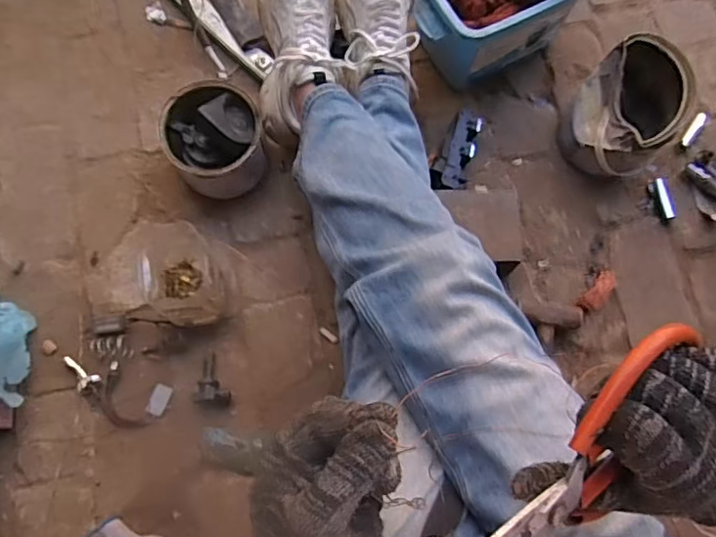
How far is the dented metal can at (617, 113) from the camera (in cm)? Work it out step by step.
Edges: (680, 50), (577, 169)
Actual size ≈ 24.0 cm
Size in pixels = √((680 − 577)² + (169 − 50)²) = 157 px
Focal length ≈ 550 px
Distance from the camera = focal length × actual size / size in pixels = 550 × 24.0 / 157 = 84.1 cm
